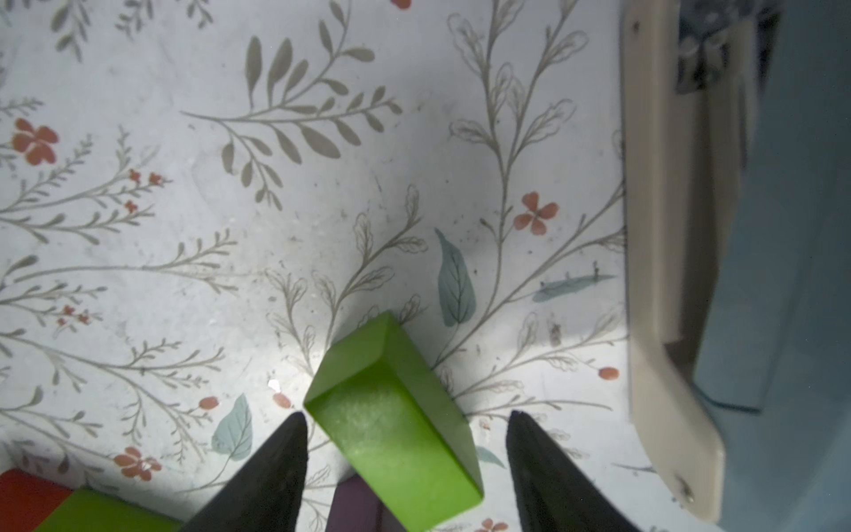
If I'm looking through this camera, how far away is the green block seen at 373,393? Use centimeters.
9.0
